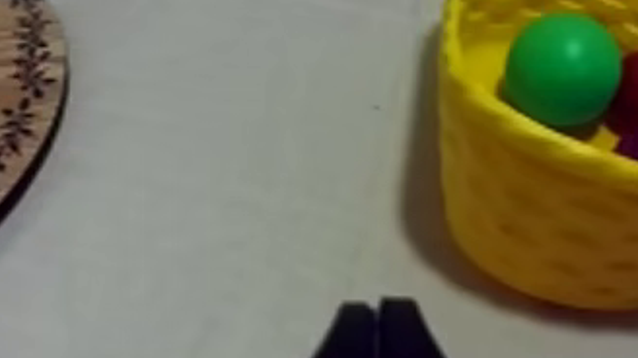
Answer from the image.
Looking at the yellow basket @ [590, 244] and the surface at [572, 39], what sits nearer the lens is the yellow basket @ [590, 244].
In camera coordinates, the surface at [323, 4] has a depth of 47 centimeters.
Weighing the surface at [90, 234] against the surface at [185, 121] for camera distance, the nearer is the surface at [90, 234].
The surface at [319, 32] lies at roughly 45 centimeters from the camera.
